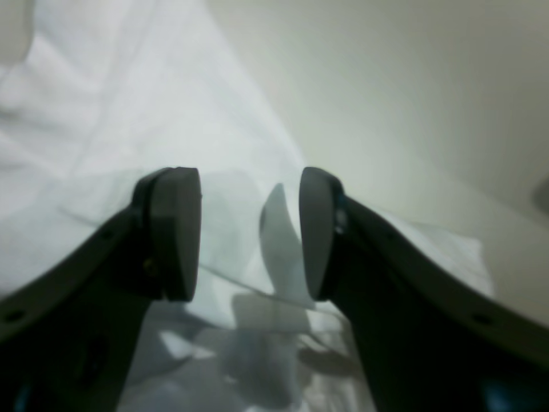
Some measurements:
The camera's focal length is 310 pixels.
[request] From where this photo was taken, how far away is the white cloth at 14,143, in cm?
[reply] About 11.5 cm from the camera.
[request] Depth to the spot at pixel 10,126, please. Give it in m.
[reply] 0.114 m.
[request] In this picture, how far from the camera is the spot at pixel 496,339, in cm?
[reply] 4.7 cm.
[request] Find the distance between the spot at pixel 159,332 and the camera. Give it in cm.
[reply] Estimated at 13.9 cm.
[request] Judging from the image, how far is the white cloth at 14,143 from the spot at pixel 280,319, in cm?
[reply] Best guess: 13.5 cm.
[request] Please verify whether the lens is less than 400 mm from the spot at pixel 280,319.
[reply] Yes.
